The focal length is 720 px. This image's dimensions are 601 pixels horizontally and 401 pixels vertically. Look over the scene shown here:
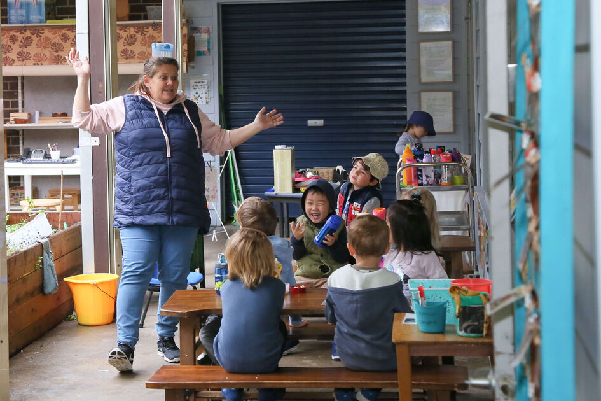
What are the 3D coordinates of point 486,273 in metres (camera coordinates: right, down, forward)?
(1.31, 0.52, 5.12)

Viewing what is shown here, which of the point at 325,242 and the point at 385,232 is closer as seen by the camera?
the point at 385,232

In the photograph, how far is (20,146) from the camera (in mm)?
10977

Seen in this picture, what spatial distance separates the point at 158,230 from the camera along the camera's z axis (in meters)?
4.23

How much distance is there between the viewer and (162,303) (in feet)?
14.5

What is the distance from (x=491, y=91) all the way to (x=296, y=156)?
961cm

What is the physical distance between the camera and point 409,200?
375 centimetres

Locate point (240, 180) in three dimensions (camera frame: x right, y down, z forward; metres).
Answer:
(-0.93, -0.31, 11.09)

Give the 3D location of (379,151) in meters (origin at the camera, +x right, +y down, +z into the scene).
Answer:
(1.19, -0.74, 10.88)

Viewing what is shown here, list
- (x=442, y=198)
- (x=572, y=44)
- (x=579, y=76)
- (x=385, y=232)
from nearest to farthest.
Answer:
(x=572, y=44) < (x=579, y=76) < (x=385, y=232) < (x=442, y=198)

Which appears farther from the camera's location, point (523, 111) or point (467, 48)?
point (467, 48)

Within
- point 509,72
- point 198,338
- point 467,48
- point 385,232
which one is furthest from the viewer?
point 467,48

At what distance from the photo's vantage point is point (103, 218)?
5.76 metres

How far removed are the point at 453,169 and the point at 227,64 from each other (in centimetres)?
535

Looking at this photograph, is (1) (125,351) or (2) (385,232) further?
(1) (125,351)

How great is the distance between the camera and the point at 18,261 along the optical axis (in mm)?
4773

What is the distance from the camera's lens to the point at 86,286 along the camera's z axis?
208 inches

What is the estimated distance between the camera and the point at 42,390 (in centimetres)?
404

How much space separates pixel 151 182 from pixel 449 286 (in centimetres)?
213

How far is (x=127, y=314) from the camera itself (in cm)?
418

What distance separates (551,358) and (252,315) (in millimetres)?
1974

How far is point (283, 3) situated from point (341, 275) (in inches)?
332

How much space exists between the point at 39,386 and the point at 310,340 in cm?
176
